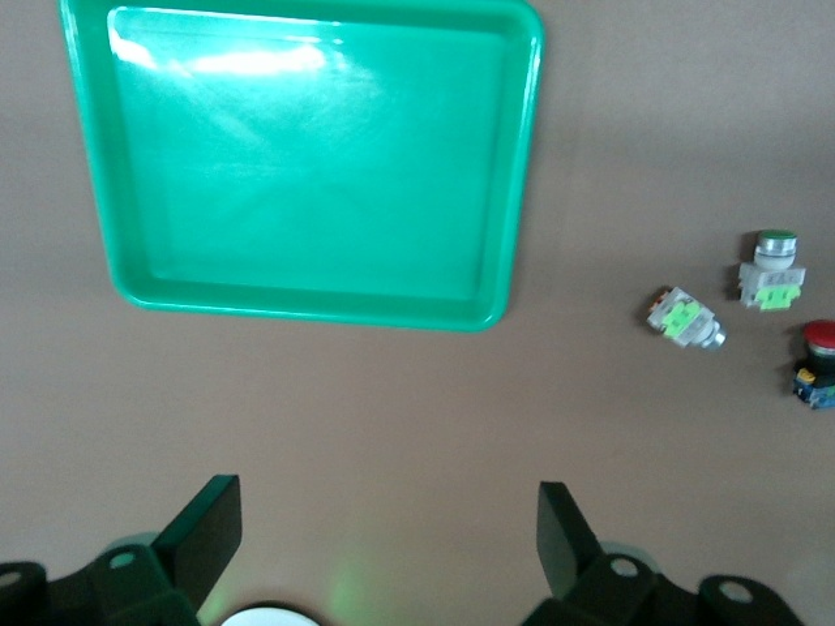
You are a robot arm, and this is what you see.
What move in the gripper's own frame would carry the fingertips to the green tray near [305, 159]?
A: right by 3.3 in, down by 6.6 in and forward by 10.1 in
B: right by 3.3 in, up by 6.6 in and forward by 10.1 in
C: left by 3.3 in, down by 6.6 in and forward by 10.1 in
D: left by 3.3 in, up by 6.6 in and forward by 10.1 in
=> D
